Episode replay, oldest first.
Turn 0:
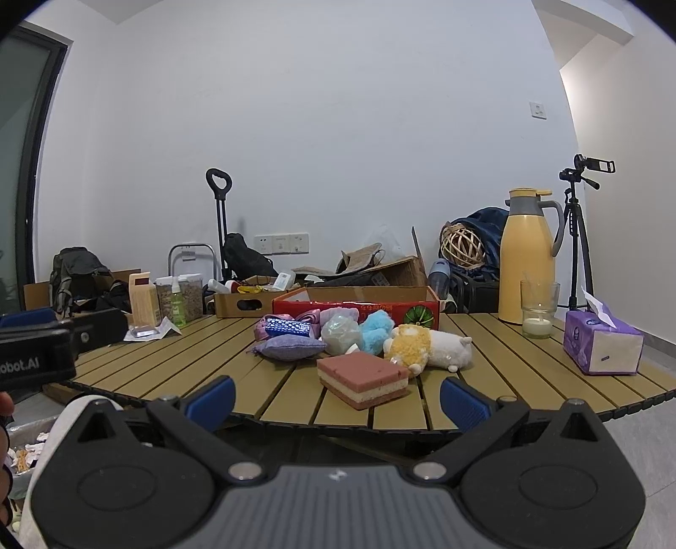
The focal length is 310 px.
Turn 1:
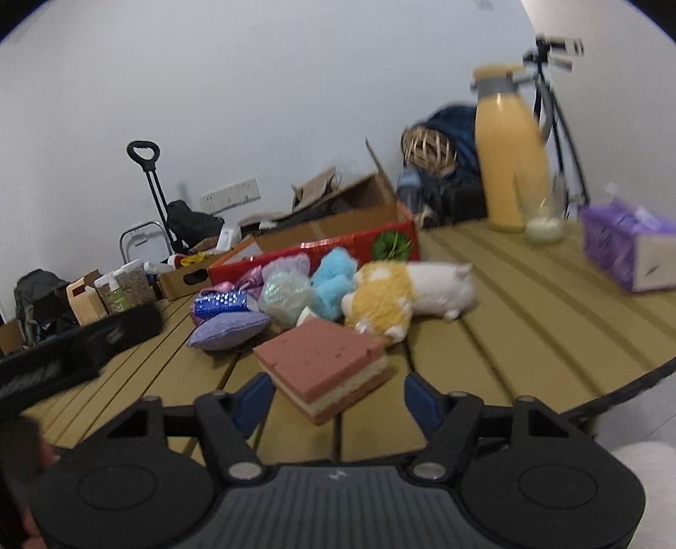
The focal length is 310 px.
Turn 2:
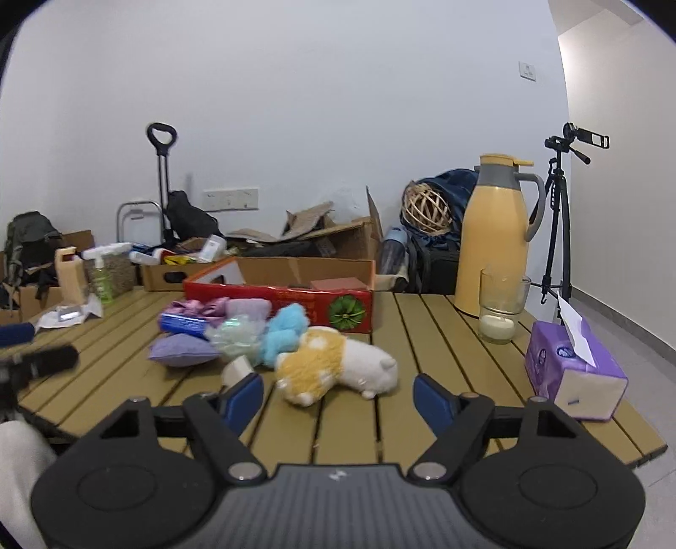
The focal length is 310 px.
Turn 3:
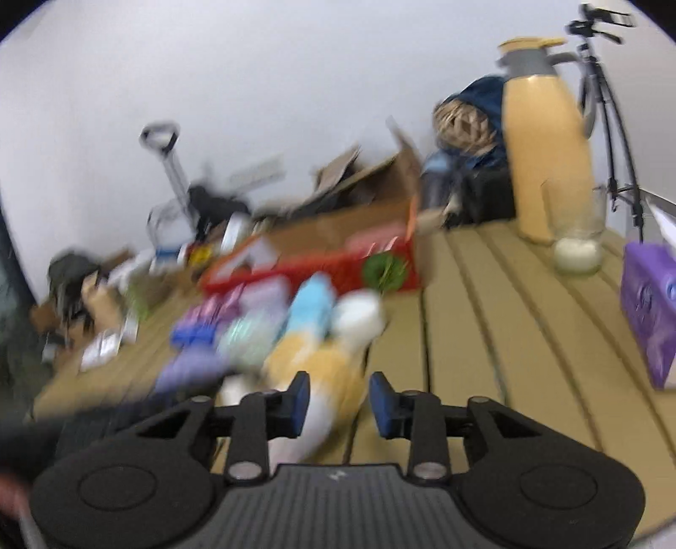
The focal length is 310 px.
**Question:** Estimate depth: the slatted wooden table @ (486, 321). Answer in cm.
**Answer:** 28.6

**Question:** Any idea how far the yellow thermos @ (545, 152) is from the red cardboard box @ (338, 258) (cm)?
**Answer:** 31.7

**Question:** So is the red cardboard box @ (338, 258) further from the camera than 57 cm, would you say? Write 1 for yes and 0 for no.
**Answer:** 0

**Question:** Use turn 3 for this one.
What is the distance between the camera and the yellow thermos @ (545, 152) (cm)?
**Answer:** 31.5

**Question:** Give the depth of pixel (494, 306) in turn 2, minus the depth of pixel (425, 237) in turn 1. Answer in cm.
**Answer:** -13.0

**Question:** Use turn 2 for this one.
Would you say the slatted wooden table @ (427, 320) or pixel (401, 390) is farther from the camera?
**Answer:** slatted wooden table @ (427, 320)

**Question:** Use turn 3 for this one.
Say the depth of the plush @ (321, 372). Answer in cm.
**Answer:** 21.1

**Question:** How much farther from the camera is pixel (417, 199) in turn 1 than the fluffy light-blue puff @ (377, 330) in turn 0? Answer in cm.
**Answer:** 26.5

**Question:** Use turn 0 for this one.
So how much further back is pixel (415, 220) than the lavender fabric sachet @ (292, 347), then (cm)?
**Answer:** 84.7

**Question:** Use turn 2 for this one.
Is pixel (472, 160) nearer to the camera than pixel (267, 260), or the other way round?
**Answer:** pixel (267, 260)

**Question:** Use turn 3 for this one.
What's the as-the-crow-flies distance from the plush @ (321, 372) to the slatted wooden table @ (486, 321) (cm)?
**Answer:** 17.6

